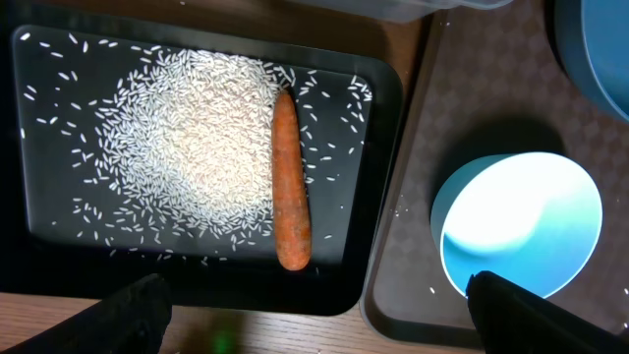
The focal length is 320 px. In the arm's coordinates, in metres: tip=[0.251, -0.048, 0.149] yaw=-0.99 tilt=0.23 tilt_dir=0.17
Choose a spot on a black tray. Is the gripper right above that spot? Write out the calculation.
Black tray: at (49, 266)
Spot straight below the gripper: (297, 178)
Offset right in the image ≈ -0.189 m
Offset up in the image ≈ -0.072 m
Image right, in the arm's axes = (cos(yaw), sin(yaw)) = (cos(-0.99), sin(-0.99)) = (0.549, -0.836)
Image up, in the arm's axes = (-sin(yaw), cos(yaw)) = (0.836, 0.549)
Move = offset right · image right + offset up · image up = -0.189 · (0.549, -0.836) + (-0.072) · (0.836, 0.549) = (-0.164, 0.118) m
New position = tip + move = (0.251, -0.048) + (-0.164, 0.118) = (0.087, 0.070) m
Length of the move = √((-0.164)² + 0.118²) = 0.202 m
Lined up (within 0.02 m)? 0.202 ≥ 0.02, so no
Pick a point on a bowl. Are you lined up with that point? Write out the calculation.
Bowl: at (516, 216)
Spot straight below the gripper: (297, 178)
Offset right in the image ≈ 0.185 m
Offset up in the image ≈ -0.040 m
Image right, in the arm's axes = (cos(yaw), sin(yaw)) = (cos(-0.99), sin(-0.99)) = (0.549, -0.836)
Image up, in the arm's axes = (-sin(yaw), cos(yaw)) = (0.836, 0.549)
Move = offset right · image right + offset up · image up = 0.185 · (0.549, -0.836) + (-0.040) · (0.836, 0.549) = (0.068, -0.177) m
New position = tip + move = (0.251, -0.048) + (0.068, -0.177) = (0.319, -0.225) m
Length of the move = √(0.068² + (-0.177)²) = 0.190 m
Lined up (within 0.02 m)? 0.190 ≥ 0.02, so no
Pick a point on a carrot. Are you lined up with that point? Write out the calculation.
Carrot: at (291, 217)
Spot straight below the gripper: (297, 178)
Offset right in the image ≈ -0.005 m
Offset up in the image ≈ -0.029 m
Image right, in the arm's axes = (cos(yaw), sin(yaw)) = (cos(-0.99), sin(-0.99)) = (0.549, -0.836)
Image up, in the arm's axes = (-sin(yaw), cos(yaw)) = (0.836, 0.549)
Move = offset right · image right + offset up · image up = -0.005 · (0.549, -0.836) + (-0.029) · (0.836, 0.549) = (-0.027, -0.012) m
New position = tip + move = (0.251, -0.048) + (-0.027, -0.012) = (0.224, -0.060) m
Length of the move = √((-0.027)² + (-0.012)²) = 0.030 m
Lined up (within 0.02 m)? 0.030 ≥ 0.02, so no
